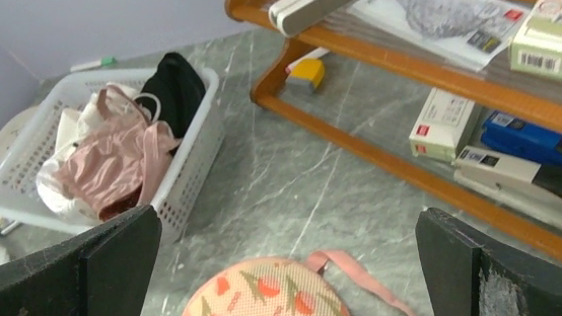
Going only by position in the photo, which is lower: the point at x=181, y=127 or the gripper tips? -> the gripper tips
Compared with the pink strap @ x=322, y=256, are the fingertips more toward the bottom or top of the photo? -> top
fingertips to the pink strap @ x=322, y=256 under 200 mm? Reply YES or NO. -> NO
